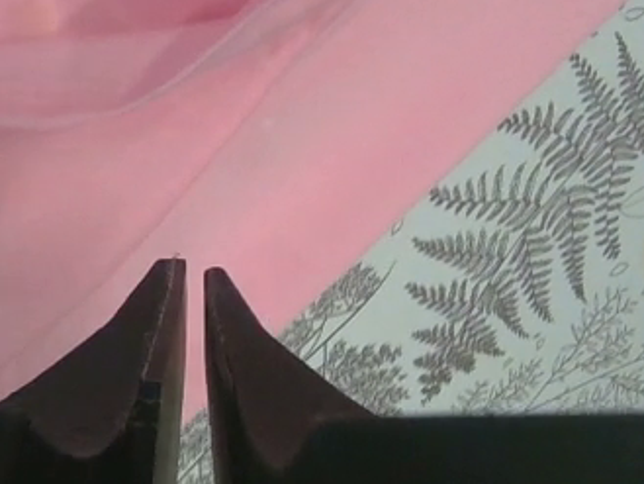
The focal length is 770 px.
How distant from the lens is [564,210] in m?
0.320

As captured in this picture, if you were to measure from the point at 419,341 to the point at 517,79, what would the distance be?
4.10 inches

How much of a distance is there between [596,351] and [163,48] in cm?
23.6

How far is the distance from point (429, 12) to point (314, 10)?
47mm

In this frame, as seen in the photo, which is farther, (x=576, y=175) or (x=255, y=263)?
(x=576, y=175)

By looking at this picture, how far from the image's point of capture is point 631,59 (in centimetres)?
31.1

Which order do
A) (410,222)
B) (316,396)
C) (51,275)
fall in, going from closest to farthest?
(316,396), (51,275), (410,222)

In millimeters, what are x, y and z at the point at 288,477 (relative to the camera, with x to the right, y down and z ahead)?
(-2, 13, 44)

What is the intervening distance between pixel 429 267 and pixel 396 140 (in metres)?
0.053

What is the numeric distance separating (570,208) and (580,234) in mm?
13

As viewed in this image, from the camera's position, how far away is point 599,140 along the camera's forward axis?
1.041 ft

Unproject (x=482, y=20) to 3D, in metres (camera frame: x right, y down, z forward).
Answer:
(0.055, -0.077, 0.273)

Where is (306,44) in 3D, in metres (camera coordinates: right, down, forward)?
(-0.005, -0.063, 0.243)

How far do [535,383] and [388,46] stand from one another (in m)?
0.165

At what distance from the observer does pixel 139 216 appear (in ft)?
0.771

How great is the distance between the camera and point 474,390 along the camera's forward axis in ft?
1.082

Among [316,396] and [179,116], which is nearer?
[316,396]

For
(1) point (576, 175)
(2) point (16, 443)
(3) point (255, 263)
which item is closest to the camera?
(2) point (16, 443)

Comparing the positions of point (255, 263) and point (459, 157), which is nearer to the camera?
point (255, 263)

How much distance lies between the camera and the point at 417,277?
29.6 cm

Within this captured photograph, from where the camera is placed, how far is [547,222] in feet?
1.044

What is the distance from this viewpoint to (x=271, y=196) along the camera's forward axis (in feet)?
0.838

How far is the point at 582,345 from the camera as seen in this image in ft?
1.151
